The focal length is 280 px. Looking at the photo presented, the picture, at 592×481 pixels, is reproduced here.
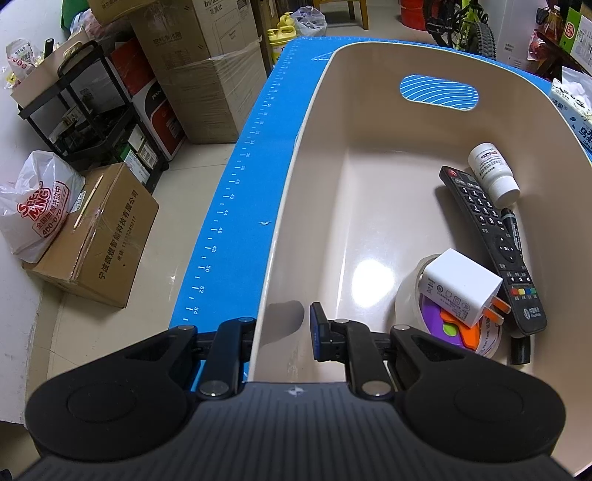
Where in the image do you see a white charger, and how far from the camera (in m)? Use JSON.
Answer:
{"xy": [460, 286], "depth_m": 0.143}

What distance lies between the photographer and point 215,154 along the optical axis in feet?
3.205

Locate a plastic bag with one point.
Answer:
[33,207]

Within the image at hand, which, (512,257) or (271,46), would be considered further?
(271,46)

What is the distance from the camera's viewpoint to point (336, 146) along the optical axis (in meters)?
0.217

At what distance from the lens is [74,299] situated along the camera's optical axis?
76.0cm

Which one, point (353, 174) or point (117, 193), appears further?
point (117, 193)

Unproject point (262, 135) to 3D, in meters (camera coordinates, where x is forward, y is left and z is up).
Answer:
(0.310, 0.042, 0.127)

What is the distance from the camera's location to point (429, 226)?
22.4 cm

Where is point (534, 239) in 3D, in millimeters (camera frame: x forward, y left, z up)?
(179, -211, 3)

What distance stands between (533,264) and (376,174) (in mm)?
175

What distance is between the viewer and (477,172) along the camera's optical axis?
225 millimetres

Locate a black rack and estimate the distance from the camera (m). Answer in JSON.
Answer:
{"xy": [88, 114], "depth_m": 0.548}

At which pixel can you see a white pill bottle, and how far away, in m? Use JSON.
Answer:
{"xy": [494, 174], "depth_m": 0.206}

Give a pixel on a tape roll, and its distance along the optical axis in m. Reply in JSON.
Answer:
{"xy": [407, 307], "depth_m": 0.160}

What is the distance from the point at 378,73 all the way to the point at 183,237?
753 millimetres

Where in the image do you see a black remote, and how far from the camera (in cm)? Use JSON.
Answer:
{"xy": [492, 244], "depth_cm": 16.8}

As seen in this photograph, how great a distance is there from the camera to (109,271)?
65.5 cm

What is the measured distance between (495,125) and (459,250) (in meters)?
0.137

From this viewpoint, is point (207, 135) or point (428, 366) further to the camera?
point (207, 135)

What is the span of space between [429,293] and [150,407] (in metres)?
0.162

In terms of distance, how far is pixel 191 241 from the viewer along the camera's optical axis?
0.802 meters

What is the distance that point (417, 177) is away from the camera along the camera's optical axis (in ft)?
0.825
